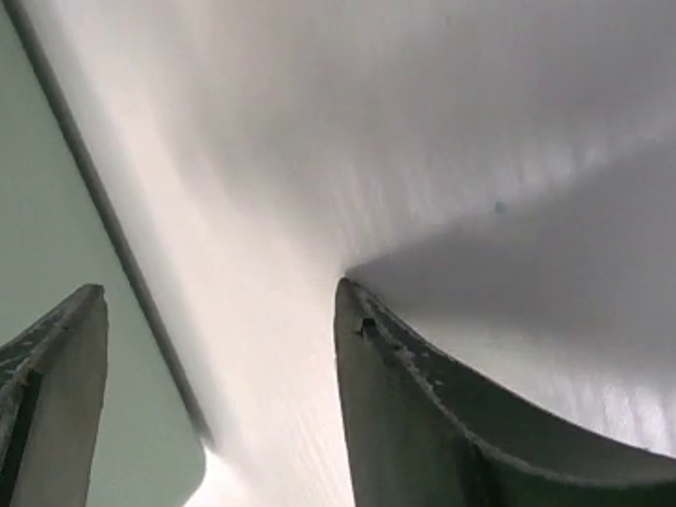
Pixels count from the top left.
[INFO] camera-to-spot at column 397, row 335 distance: 116 millimeters
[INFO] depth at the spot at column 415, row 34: 98 millimeters
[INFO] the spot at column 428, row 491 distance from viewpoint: 85 millimeters
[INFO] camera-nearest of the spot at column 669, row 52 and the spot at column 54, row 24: the spot at column 669, row 52
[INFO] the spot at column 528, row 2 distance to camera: 85 millimeters
